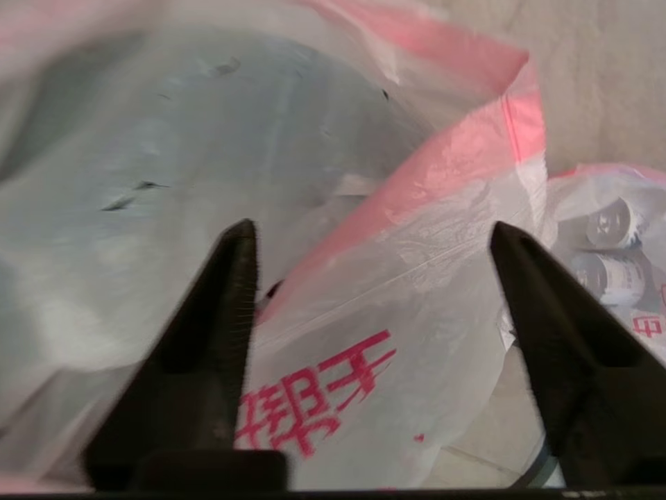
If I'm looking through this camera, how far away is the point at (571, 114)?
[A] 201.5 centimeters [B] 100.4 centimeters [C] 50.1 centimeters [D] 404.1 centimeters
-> C
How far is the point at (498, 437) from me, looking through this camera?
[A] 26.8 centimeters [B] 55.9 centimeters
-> B
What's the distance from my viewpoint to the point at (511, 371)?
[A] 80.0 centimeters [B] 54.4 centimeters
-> B
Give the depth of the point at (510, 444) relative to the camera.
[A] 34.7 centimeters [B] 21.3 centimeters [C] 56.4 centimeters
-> C
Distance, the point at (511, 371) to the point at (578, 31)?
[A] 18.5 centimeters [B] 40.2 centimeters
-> B
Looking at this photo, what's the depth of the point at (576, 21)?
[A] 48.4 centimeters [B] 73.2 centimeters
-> A
